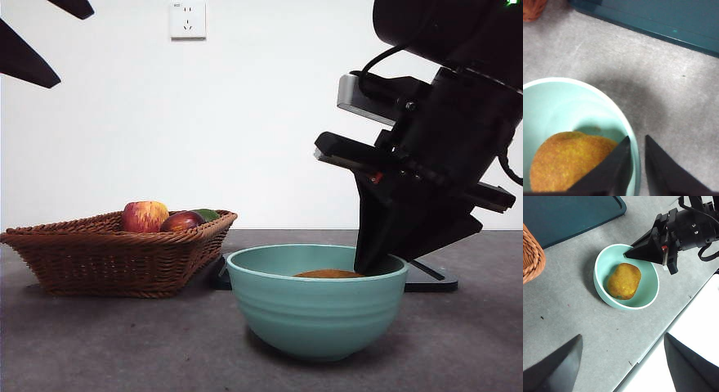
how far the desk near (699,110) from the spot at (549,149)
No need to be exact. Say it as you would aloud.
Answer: Five inches
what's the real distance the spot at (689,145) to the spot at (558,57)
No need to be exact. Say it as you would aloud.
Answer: Six inches
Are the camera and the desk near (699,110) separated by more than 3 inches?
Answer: Yes
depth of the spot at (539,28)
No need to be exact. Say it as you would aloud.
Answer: Eight inches
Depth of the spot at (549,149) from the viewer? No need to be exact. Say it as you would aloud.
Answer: Five inches
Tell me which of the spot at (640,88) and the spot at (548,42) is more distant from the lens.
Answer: The spot at (548,42)
